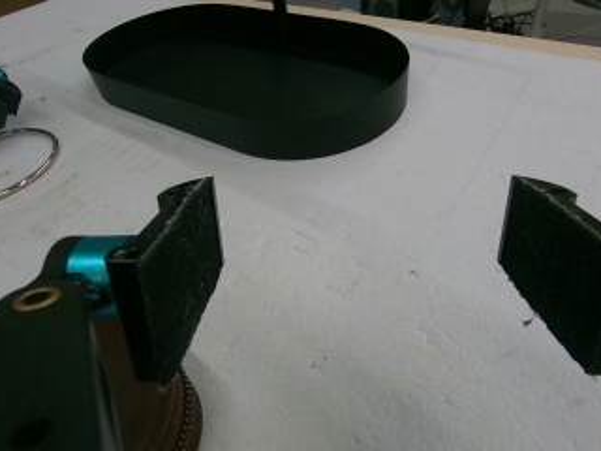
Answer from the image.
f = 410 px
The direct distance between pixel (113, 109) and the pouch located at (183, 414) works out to 0.28 metres.
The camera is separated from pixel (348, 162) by 0.26 metres.
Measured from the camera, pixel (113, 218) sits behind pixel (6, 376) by 0.20 metres.
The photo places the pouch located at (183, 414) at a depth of 0.14 metres.
